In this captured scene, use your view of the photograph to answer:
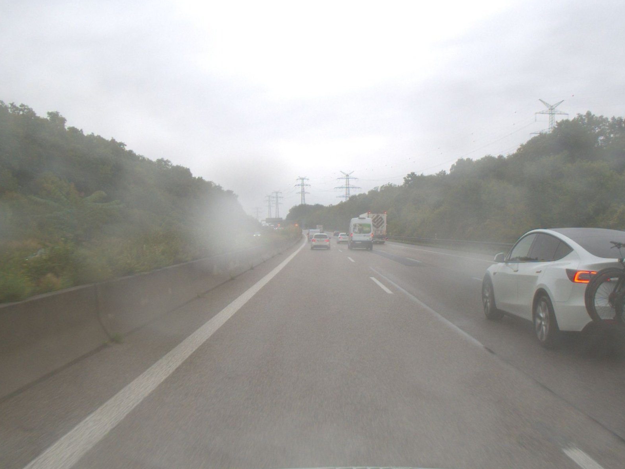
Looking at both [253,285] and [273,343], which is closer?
[273,343]

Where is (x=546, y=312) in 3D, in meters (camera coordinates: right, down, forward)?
(3.22, 1.03, 8.66)

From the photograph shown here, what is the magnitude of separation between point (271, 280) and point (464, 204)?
55852 millimetres

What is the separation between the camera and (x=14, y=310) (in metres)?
6.40

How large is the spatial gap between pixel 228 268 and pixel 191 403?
49.8ft

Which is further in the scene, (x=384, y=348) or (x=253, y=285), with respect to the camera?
(x=253, y=285)

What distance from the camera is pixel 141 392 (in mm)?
6229

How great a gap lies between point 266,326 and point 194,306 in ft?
10.5

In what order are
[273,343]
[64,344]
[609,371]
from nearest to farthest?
[609,371] → [64,344] → [273,343]

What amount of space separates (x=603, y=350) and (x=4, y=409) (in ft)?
19.2

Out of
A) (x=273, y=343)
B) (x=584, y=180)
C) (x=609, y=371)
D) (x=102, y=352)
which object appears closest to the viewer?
(x=609, y=371)

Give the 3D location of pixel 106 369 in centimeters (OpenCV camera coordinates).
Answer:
(-230, 144, 725)

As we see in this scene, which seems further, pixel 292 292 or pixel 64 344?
pixel 292 292

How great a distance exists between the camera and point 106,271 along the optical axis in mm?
9410

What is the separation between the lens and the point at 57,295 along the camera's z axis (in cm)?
739

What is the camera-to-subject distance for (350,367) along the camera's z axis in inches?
287

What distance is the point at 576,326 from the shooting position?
7218mm

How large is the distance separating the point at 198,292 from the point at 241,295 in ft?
4.00

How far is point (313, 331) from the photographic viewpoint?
1000 centimetres

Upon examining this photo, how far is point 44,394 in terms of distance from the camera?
6.24 metres

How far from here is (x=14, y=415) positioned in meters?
5.42

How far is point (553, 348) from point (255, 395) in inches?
174

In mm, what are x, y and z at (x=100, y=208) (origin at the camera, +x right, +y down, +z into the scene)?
(-4409, -517, 13474)
